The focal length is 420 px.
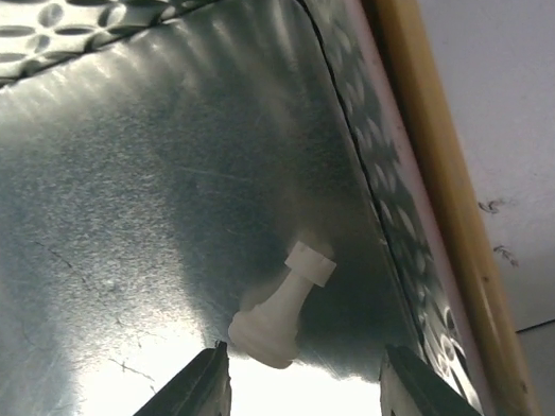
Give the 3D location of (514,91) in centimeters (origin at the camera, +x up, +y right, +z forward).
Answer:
(2.9, 5.9, 10.2)

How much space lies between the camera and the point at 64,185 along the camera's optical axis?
11.0cm

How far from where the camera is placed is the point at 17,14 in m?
0.080

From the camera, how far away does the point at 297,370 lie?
10.9cm

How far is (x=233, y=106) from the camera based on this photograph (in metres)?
0.106

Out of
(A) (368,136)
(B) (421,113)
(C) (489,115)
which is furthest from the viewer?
(C) (489,115)

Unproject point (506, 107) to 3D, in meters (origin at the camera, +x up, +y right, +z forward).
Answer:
(0.025, 0.058, 0.103)

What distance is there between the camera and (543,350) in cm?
10.0

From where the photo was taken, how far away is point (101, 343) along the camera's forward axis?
0.370 feet

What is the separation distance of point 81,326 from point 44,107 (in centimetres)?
5.8

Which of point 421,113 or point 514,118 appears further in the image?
point 514,118

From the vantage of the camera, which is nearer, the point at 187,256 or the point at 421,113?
the point at 421,113

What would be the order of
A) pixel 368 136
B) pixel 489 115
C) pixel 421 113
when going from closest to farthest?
pixel 421 113
pixel 368 136
pixel 489 115

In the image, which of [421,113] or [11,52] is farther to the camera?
[11,52]

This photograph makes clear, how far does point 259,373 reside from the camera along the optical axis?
110 millimetres

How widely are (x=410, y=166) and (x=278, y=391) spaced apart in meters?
0.077

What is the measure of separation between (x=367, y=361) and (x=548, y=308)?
0.165 ft

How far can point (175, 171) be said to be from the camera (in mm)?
108

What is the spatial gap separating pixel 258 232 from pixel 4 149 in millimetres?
69

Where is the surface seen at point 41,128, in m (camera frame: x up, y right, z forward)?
(0.020, -0.060, 0.108)

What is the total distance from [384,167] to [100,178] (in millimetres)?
73

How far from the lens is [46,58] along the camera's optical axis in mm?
101

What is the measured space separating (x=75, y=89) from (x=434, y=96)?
0.090 metres
